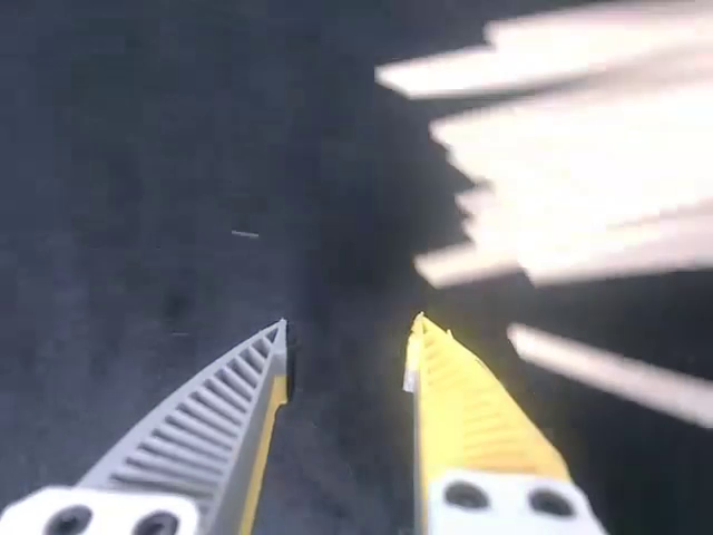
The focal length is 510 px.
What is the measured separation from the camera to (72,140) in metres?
0.140

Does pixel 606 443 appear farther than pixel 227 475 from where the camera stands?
Yes

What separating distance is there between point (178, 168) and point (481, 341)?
100 millimetres

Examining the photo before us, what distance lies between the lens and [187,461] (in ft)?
0.273

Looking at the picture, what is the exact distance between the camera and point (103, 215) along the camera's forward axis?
0.145 metres

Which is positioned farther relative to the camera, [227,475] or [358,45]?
[358,45]

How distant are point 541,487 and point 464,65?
10.3cm

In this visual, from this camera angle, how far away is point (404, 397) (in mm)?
154

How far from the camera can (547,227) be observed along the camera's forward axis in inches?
5.58

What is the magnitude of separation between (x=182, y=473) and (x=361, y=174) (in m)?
0.089

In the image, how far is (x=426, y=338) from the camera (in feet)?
0.406

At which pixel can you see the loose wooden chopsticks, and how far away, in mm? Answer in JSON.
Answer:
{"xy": [579, 167], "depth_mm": 138}

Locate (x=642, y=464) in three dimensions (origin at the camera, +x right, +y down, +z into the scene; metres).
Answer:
(0.093, 0.063, 0.158)

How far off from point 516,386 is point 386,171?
2.98 inches

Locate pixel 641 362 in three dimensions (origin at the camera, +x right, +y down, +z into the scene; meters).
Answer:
(0.089, 0.030, 0.151)

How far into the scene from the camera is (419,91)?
5.32 inches

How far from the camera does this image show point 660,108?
0.134 metres
